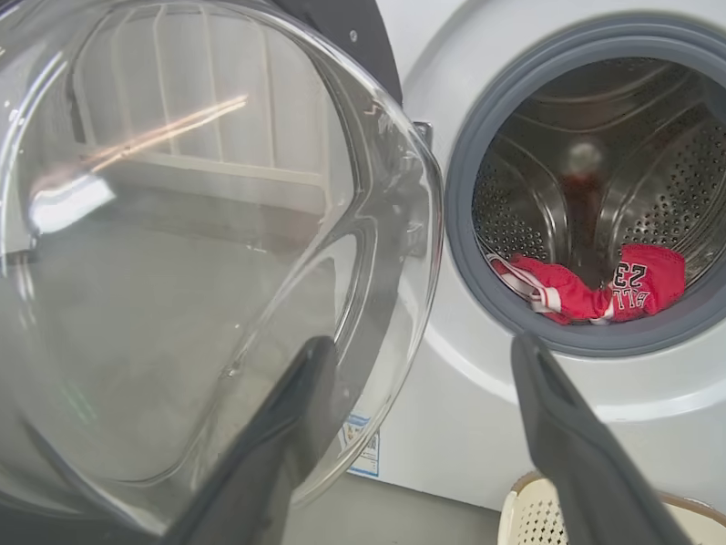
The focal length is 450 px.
So how far away from us is the surface at (495,468) in this picture?
Approximately 57.9 centimeters

Please estimate how far the surface at (668,467) lies from the surface at (473,385).
Approximately 26.3 centimeters

Is the surface at (621,404) further away from the camera than the surface at (476,486)? Reply YES or NO.
NO

